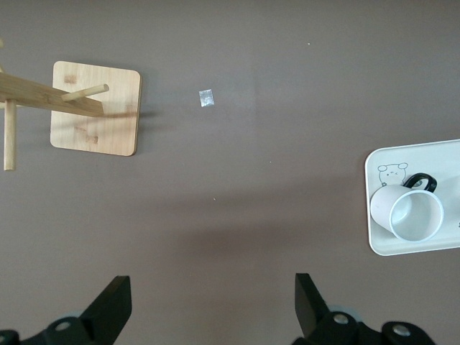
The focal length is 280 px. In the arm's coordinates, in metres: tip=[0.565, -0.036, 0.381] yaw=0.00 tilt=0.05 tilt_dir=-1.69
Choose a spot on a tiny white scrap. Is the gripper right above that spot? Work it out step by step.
Tiny white scrap: pixel (207, 98)
Where the gripper would land: (228, 179)
Gap right in the image ~ -0.037 m
Gap up in the image ~ 0.155 m
Image right, in the arm's axes = (cos(yaw), sin(yaw)) = (cos(0.00), sin(0.00)) = (1.000, 0.000)
Image up, in the arm's axes = (-sin(yaw), cos(yaw)) = (0.000, 1.000)
Move = gap right * image right + gap up * image up = -0.037 * (1.000, 0.000) + 0.155 * (0.000, 1.000) = (-0.037, 0.155) m
Target = tip + move = (0.565, -0.036) + (-0.037, 0.155) = (0.528, 0.119) m
Length of the move = sqrt((-0.037)**2 + 0.155**2) = 0.159 m
Lined up (within 0.02 m)? 0.159 >= 0.02, so no
